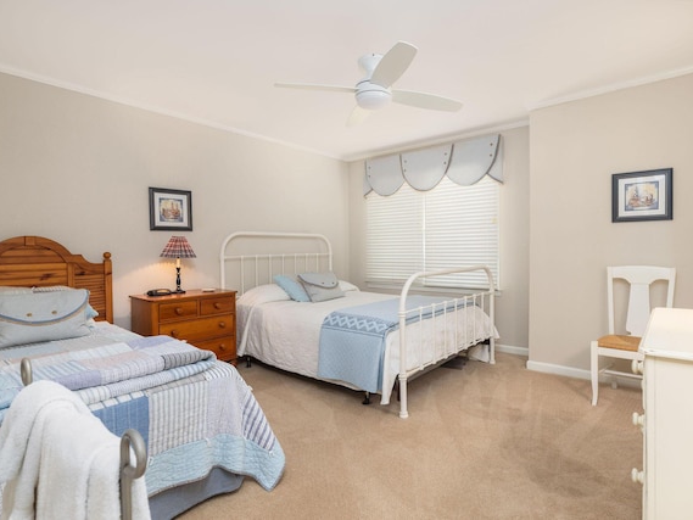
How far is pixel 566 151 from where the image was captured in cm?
329

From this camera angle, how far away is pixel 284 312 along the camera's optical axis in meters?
3.50

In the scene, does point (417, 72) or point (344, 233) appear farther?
point (344, 233)

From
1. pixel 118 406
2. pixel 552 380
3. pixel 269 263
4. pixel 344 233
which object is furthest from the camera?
pixel 344 233

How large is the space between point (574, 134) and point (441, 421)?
2557 mm

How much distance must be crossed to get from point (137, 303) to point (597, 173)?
3.88 metres

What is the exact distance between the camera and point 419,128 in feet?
13.4

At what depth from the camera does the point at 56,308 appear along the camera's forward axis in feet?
7.92

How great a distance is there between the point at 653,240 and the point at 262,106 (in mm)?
3318

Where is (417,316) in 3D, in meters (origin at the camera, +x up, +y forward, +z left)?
(-0.42, 2.98, -0.54)

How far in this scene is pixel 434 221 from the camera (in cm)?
458

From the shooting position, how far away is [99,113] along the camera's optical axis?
3.21m

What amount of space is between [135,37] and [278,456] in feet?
8.12

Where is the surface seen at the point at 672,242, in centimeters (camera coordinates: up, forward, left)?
(13, 284, -242)

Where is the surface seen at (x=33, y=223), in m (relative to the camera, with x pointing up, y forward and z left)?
(0.26, 2.93, 2.23)

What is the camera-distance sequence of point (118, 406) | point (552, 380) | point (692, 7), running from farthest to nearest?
point (552, 380) > point (692, 7) > point (118, 406)

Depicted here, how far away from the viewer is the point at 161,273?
362 cm

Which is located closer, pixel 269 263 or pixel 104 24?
pixel 104 24

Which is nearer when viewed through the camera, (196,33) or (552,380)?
(196,33)

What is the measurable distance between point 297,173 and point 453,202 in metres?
1.87

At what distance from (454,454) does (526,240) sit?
249 centimetres

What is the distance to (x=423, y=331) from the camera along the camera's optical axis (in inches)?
116

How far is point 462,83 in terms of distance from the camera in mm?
2965
